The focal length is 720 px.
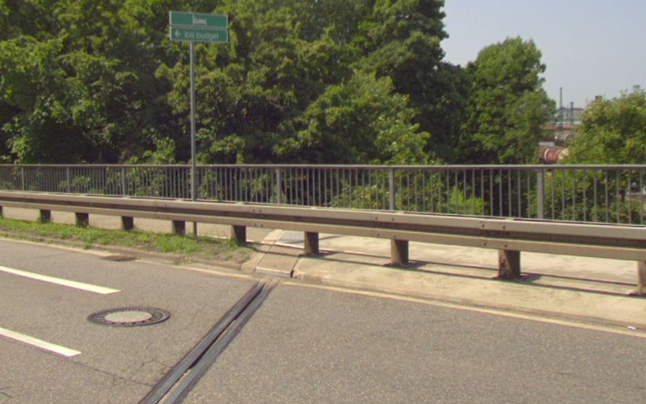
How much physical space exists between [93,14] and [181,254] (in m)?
12.4

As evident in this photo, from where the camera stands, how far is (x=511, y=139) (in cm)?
6378

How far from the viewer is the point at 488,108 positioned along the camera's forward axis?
6919cm

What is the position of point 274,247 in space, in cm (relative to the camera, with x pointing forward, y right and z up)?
(1046, -72, -64)

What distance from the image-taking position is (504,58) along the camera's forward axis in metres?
69.1

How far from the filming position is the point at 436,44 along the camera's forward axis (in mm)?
51164

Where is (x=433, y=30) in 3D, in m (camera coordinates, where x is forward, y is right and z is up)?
(53.34, 7.86, 12.07)

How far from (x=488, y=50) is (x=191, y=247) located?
64.7m

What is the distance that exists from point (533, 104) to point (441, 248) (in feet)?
188

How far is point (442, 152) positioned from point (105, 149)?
1321 inches

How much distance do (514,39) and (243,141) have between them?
2242 inches

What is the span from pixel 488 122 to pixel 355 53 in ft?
152

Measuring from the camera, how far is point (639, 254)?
7119 mm

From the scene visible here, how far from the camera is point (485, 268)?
8.57 meters

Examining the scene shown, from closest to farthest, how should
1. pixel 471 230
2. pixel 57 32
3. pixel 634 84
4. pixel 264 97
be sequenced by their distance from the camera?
pixel 471 230 < pixel 264 97 < pixel 57 32 < pixel 634 84

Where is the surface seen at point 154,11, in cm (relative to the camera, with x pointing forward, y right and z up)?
(2288, -551, 608)

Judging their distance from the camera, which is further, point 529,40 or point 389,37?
point 529,40

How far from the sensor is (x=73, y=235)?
12.0 metres

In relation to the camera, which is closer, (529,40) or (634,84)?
(634,84)

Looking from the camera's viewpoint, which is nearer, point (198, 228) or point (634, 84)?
point (198, 228)

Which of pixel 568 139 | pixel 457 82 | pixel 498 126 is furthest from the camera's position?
pixel 498 126

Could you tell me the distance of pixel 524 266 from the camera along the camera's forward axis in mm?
7943

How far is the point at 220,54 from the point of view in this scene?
21995 millimetres
